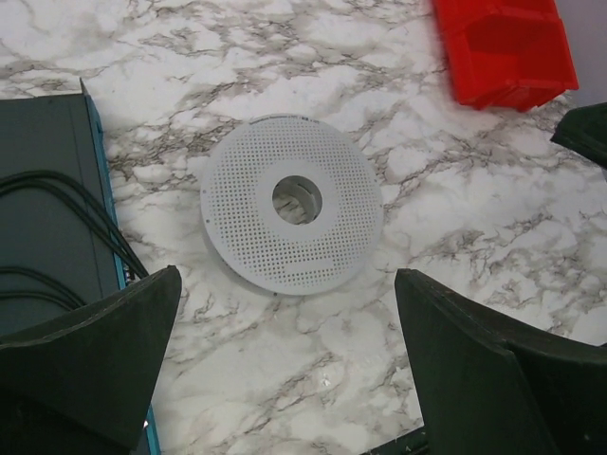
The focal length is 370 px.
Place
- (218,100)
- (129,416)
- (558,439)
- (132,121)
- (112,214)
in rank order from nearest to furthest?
(558,439)
(129,416)
(112,214)
(132,121)
(218,100)

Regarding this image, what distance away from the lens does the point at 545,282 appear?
553 millimetres

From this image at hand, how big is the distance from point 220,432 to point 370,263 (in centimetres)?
25.7

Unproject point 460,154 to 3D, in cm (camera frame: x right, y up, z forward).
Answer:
(23.3, 11.6, 55.8)

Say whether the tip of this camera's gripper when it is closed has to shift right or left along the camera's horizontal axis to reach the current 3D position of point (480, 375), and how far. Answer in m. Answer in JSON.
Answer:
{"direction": "right", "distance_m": 0.045}

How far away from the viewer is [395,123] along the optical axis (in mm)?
535

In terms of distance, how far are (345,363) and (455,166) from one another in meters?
0.328

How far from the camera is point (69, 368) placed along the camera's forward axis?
0.076 metres

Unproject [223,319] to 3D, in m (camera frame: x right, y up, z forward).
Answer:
(-0.091, -0.097, 0.408)

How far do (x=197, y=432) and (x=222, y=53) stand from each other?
0.449 meters

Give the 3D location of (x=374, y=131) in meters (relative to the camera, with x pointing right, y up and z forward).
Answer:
(0.096, 0.142, 0.521)

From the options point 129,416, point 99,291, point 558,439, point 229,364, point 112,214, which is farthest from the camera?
point 229,364

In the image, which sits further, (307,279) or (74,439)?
(307,279)

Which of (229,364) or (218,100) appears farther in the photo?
(218,100)

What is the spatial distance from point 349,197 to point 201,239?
173 millimetres

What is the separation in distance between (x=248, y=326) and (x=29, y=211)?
23.9 centimetres

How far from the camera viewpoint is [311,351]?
1.406 feet

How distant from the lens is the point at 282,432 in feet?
1.312

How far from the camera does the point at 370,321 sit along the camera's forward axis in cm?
45.7

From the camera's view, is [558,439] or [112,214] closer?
[558,439]

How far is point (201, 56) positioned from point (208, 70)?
2.1 cm

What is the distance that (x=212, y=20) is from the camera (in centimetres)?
48.6

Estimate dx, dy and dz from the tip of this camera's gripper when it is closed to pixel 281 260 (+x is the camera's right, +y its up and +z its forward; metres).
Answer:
(-0.018, -0.009, 0.224)

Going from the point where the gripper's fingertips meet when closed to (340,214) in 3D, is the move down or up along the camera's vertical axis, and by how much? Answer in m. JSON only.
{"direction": "up", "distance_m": 0.037}

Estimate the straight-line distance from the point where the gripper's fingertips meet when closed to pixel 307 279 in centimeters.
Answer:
22.9

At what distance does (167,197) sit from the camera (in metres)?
0.420

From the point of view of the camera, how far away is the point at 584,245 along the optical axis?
1.947 ft
